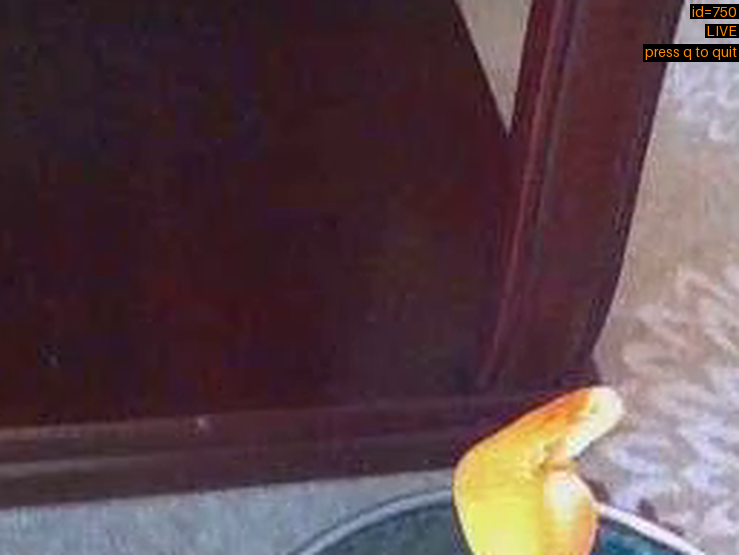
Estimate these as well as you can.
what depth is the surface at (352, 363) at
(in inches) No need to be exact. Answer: 28 inches
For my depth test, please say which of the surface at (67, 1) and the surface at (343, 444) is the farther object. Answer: the surface at (67, 1)
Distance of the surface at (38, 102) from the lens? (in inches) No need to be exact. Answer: 32 inches
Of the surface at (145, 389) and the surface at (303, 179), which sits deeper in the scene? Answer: the surface at (303, 179)
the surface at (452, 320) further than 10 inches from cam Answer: yes
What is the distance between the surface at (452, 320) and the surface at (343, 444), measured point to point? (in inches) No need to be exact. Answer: 4 inches
